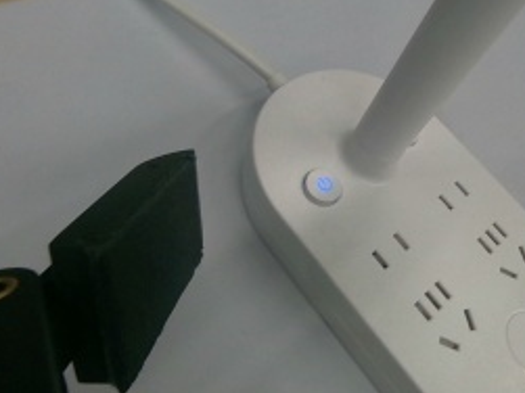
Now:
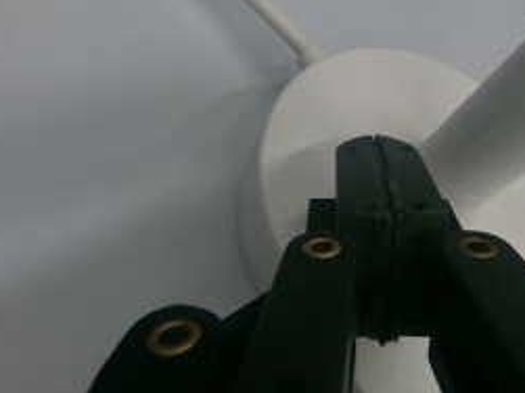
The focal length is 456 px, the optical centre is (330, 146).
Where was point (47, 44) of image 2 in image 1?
[96, 99]
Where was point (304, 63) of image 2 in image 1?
[272, 87]
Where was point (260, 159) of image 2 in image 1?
[253, 155]
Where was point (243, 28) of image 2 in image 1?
[226, 66]
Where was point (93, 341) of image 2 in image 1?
hidden
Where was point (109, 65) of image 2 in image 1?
[140, 107]
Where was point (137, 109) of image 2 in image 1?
[164, 134]
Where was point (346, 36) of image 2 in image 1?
[300, 60]
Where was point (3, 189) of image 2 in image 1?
[93, 197]
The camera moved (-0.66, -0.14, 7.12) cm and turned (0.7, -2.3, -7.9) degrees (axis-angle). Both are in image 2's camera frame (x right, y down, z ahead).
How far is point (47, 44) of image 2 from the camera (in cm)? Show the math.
In image 1: (96, 99)
Lens distortion: small
Without the rotation = (96, 99) rotated by (-0.7, 2.3, 7.9) degrees = (127, 76)
Disparity in x = 127 - 47 = 80 px
Pixels from centre = 127 - 330 = -203 px
Depth = (focal length * move right - pixels from centre * move ahead) / disparity = (456 * (-0.66) - (-203) * 7.12) / 80 = (-300.96 - (-1445.36)) / 80 = 1144.4 / 80 = 14.3 cm
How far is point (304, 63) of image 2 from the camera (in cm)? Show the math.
In image 1: (272, 87)
Lens distortion: small
Without the rotation = (272, 87) rotated by (-0.7, 2.3, 7.9) degrees = (299, 87)
Disparity in y = 87 - 63 = 24 px
Pixels from centre = 87 - 146 = -59 px
Depth = (focal length * move down - pixels from centre * move ahead) / disparity = (456 * (-0.14) - (-59) * 7.12) / 24 = (-63.84 - (-420.08)) / 24 = 356.24 / 24 = 14.8 cm
